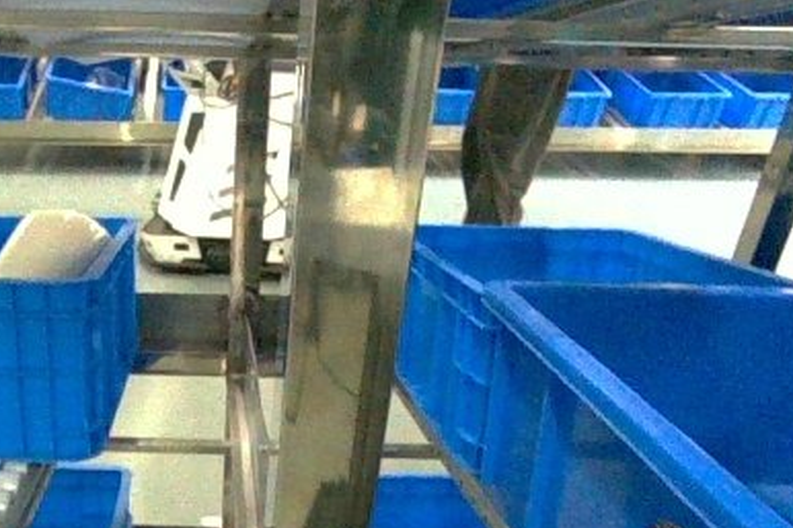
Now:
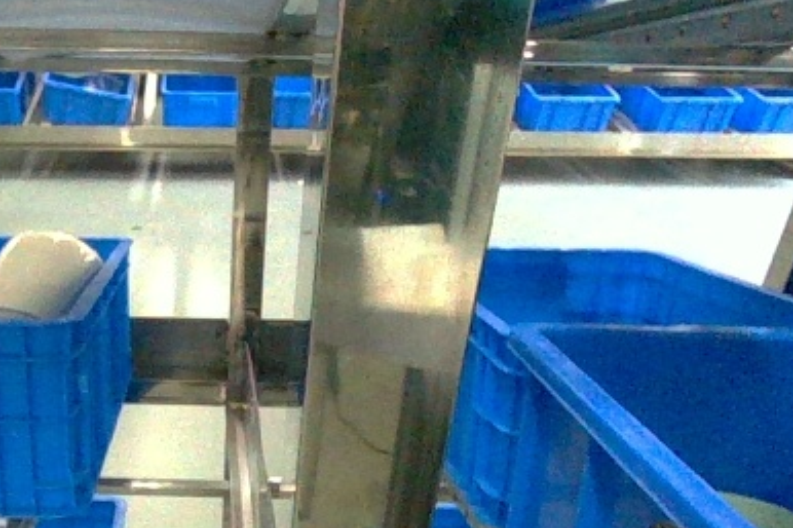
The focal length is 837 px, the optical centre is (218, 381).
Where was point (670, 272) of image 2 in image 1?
[643, 248]
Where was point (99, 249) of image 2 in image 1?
[108, 227]
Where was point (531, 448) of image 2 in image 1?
[504, 396]
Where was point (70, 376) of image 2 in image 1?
[86, 333]
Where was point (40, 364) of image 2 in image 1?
[58, 320]
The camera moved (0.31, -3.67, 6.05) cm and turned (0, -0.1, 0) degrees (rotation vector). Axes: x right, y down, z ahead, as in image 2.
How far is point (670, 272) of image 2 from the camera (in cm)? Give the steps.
Same point in image 1: (643, 248)
Lens distortion: small
Without the rotation = (643, 248) rotated by (0, 0.1, 0) degrees = (645, 248)
Disparity in x = 645 - 670 = -25 px
Pixels from centre = 645 - 218 = 427 px
Depth = (focal length × move right - pixels from centre × move ahead) / disparity = (837 × 0.31 - 427 × 6.05) / (-25) = (259.47 - 2583.35) / (-25) = -2323.88 / (-25) = 93.0 cm
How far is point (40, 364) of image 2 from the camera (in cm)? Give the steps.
Same point in image 1: (58, 320)
Lens distortion: small
Without the rotation = (58, 320) rotated by (0, 0.1, 0) degrees = (60, 320)
Disparity in y = 320 - 364 = -44 px
Pixels from centre = 320 - 381 = -61 px
Depth = (focal length × move down - pixels from centre × move ahead) / disparity = (837 × (-3.67) - (-61) × 6.05) / (-44) = (-3071.79 - (-369.05)) / (-44) = -2702.74 / (-44) = 61.4 cm
